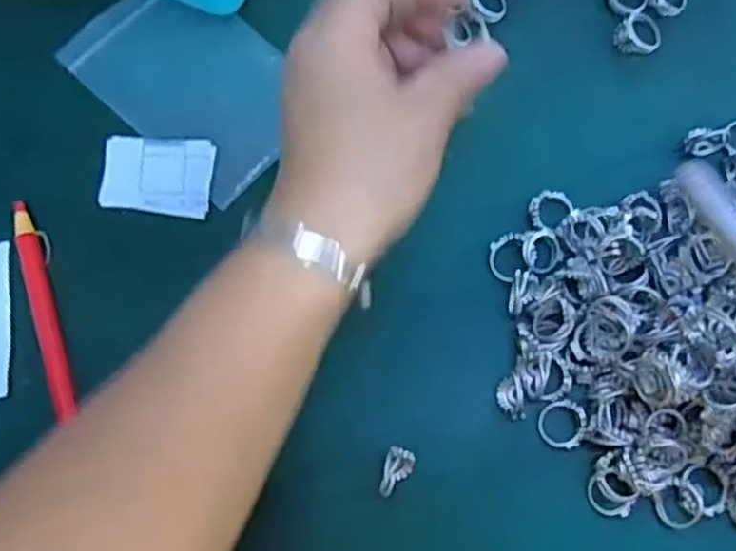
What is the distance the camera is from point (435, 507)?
32.0 centimetres

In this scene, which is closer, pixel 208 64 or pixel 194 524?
pixel 194 524

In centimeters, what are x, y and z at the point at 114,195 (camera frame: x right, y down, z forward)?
(-12.0, -3.9, 37.5)

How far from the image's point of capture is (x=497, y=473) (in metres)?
0.321

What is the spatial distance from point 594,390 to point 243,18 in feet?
0.854

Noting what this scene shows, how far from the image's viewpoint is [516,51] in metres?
0.369

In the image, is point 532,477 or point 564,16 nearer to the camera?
point 532,477

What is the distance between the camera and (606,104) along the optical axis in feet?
1.166

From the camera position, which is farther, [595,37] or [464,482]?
[595,37]

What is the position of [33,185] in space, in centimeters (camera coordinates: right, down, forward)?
(-15.9, -4.3, 38.2)

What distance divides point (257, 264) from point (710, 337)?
19.3 centimetres

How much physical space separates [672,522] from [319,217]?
0.205 m

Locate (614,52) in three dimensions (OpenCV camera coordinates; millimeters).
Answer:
(131, -118, 363)

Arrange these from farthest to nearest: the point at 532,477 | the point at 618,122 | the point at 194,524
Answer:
the point at 618,122
the point at 532,477
the point at 194,524

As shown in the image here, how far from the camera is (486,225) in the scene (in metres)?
0.346

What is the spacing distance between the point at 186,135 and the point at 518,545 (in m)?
0.255

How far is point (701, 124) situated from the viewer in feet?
1.127

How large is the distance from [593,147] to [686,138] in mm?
47

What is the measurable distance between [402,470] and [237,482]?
3.44 inches

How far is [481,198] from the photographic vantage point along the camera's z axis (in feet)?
1.141

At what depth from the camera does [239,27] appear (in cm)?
38.7

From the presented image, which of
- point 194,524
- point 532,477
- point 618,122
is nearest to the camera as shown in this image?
point 194,524

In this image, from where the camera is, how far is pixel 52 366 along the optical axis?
1.152ft
